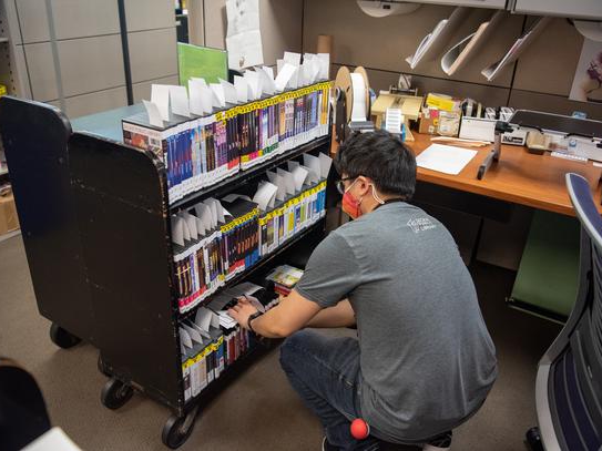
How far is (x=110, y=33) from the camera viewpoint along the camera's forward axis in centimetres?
334

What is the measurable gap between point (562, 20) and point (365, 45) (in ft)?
3.21

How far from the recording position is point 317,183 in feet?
7.30

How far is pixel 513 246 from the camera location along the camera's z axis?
295cm

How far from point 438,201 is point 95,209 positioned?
1.65 metres

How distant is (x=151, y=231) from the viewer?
148 cm

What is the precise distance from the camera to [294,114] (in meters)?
1.97

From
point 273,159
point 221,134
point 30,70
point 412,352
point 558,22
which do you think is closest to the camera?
point 412,352

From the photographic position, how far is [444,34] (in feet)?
8.21

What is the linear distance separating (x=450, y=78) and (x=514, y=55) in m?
0.38

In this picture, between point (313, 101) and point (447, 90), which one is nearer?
point (313, 101)

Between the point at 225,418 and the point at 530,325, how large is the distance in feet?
5.06

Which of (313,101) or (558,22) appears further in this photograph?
(558,22)

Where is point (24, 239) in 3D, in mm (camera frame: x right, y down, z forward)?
(-1060, 55, 1989)

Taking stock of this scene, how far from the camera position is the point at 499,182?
2093 mm

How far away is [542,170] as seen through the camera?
2241 millimetres

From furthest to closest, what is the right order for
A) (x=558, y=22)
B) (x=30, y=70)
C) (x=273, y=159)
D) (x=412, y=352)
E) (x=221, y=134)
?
(x=30, y=70), (x=558, y=22), (x=273, y=159), (x=221, y=134), (x=412, y=352)

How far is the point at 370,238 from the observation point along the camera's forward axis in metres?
1.27

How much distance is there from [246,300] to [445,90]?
5.48 feet

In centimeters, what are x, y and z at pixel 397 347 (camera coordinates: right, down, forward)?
(24, 31, 132)

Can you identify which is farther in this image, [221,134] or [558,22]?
[558,22]

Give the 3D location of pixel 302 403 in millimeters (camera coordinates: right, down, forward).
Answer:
(4, 691, 2022)

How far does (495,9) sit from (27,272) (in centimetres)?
268
